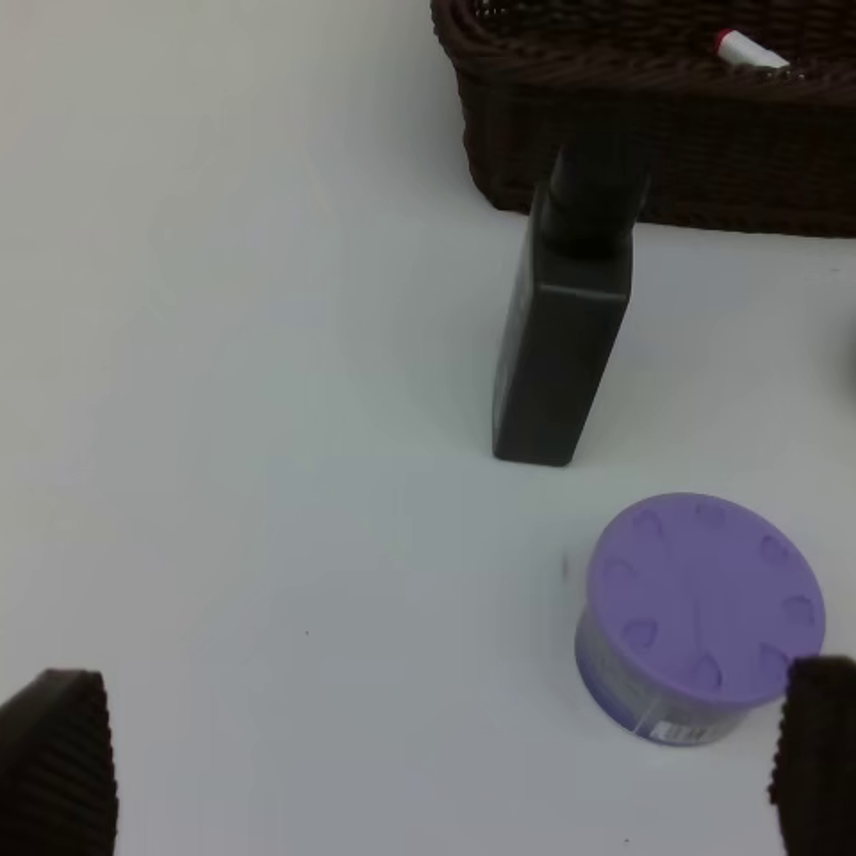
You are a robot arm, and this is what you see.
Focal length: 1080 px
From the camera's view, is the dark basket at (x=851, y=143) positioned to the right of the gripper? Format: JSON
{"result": true}
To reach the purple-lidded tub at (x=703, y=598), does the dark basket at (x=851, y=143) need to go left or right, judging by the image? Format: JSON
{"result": "left"}
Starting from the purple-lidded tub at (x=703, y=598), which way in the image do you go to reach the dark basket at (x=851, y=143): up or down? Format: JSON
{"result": "up"}
